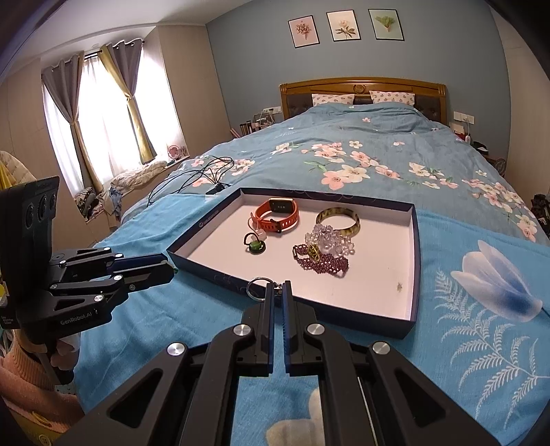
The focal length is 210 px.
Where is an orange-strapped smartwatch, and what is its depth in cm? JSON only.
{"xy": [274, 205], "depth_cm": 33.6}
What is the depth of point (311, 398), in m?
0.126
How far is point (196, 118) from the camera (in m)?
2.223
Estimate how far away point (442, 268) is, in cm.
18.7
